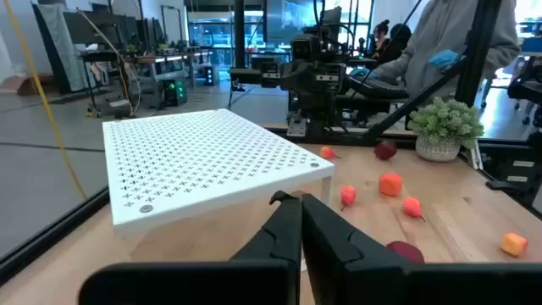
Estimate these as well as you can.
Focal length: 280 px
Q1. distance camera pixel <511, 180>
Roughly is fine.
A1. 720 millimetres

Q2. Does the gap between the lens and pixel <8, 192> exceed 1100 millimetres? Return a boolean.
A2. true

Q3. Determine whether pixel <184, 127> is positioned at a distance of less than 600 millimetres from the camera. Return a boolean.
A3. true

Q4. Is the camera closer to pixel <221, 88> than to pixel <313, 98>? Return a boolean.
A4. false

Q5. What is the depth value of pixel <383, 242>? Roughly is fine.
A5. 386 millimetres

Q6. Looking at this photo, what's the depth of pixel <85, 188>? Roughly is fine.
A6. 2229 millimetres

